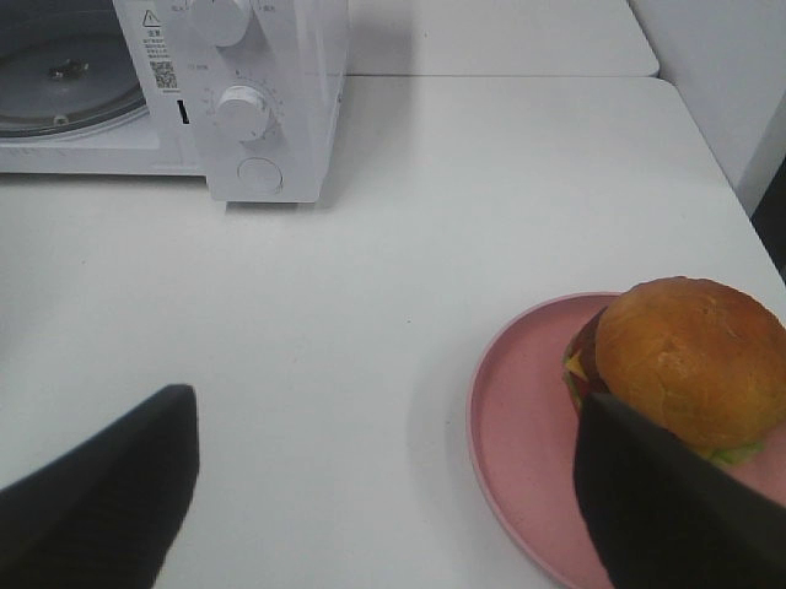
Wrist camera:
In this photo, which edge of the burger faces toward the white dial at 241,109: right or left?
Left.

With equal real widths, which would appear narrower in the image: the white dial or the burger?
The white dial.

Moving the burger the least distance sideways to touch a side border, which border, right or left, would it touch?
Right.

If the image were flipped top to bottom before planning, on which side, right or left, would the pink plate at 522,422 appear?
Right.

Suppose the gripper picks items starting from the bottom of the frame and working up. Which of the burger or the round button at 258,172 does it pick second?
The round button.

